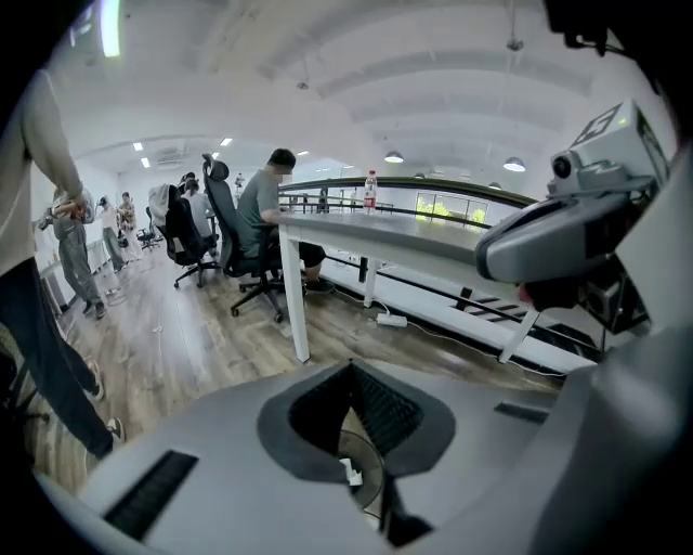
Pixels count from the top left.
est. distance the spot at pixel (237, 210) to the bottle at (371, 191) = 35.7 inches
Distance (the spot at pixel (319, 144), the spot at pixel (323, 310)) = 181.3 inches
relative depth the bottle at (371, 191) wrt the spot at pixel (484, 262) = 28.1 inches
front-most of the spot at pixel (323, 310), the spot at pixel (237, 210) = The spot at pixel (237, 210)
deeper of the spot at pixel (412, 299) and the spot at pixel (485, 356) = The spot at pixel (412, 299)
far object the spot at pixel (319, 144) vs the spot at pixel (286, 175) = The spot at pixel (319, 144)
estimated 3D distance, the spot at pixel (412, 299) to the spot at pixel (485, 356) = 29.0 inches
